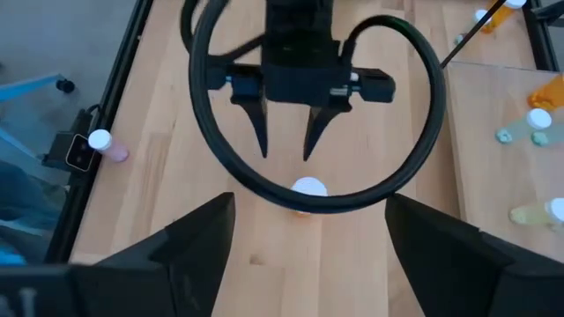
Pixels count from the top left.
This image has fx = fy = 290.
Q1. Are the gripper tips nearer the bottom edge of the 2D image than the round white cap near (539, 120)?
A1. yes

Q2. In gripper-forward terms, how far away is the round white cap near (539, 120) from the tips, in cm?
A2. around 25.0 centimeters

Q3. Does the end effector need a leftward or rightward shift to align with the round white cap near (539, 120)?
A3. right

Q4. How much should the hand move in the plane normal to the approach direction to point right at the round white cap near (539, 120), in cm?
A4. right: 31.5 centimeters / down: 2.9 centimeters

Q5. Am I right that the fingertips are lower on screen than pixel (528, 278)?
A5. no

